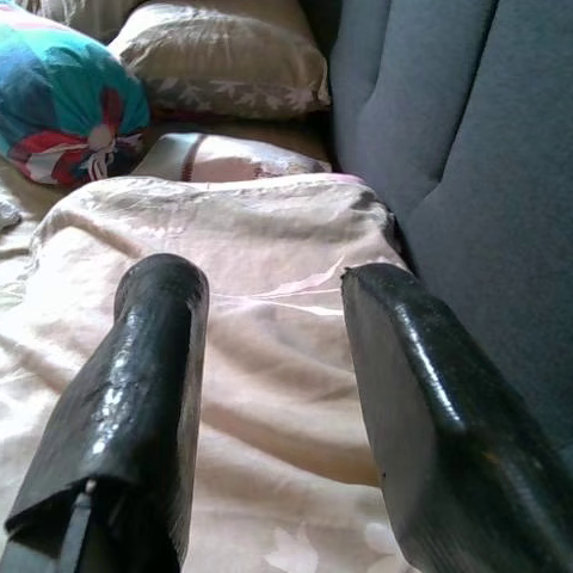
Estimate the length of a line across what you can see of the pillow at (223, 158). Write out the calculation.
True size: about 29.4 cm
Opposite edges: (147, 154), (328, 165)
Apparent size = sqrt((328 - 147)^2 + (165 - 154)^2) = 181 px
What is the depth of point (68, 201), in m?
0.511
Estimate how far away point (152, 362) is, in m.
0.063
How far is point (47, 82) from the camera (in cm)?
60.8
